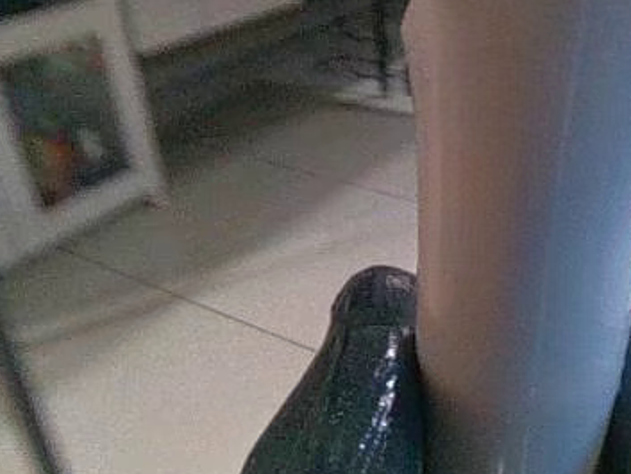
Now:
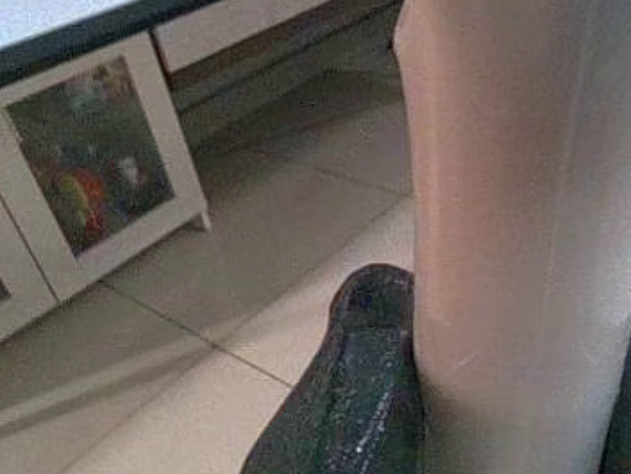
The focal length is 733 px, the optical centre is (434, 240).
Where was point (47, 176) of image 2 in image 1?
[21, 134]
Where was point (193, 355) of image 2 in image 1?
[154, 302]
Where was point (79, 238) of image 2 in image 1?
[46, 193]
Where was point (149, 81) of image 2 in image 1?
[118, 60]
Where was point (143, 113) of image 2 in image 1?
[111, 88]
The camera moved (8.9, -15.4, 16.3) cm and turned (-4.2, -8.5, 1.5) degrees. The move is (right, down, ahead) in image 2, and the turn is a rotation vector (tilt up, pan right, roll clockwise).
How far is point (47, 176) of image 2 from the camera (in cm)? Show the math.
In image 1: (21, 134)
Lens distortion: small
Corrected for the turn = (21, 134) rotated by (4.2, 8.5, -1.5) degrees = (147, 97)
Parallax in x = 147 - 47 = 100 px
Pixels from centre = 147 - 434 = -287 px
Depth = (focal length * move right - pixels from centre * move ahead) / parallax = (733 * 8.9 - (-287) * 16.3) / 100 = (6523.7 - (-4678.1)) / 100 = 11201.8 / 100 = 112.0 cm
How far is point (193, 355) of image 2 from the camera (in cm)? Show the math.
In image 1: (154, 302)
Lens distortion: small
Corrected for the turn = (154, 302) rotated by (4.2, 8.5, -1.5) degrees = (274, 252)
Parallax in y = 252 - 355 = -103 px
Pixels from centre = 252 - 240 = 12 px
Depth = (focal length * move down - pixels from centre * move ahead) / parallax = (733 * (-15.4) - 12 * 16.3) / (-103) = (-11288.2 - 195.6) / (-103) = -11483.8 / (-103) = 111.5 cm
